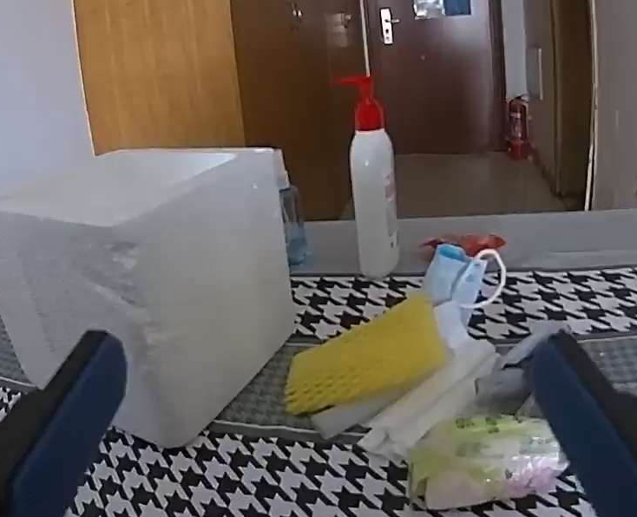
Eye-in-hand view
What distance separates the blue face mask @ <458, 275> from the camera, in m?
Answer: 0.368
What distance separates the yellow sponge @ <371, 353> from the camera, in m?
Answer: 0.356
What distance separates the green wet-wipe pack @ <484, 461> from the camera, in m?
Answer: 0.258
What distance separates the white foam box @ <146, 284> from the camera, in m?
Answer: 0.286
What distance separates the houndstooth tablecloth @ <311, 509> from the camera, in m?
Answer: 0.278
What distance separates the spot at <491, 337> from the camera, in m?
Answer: 0.414
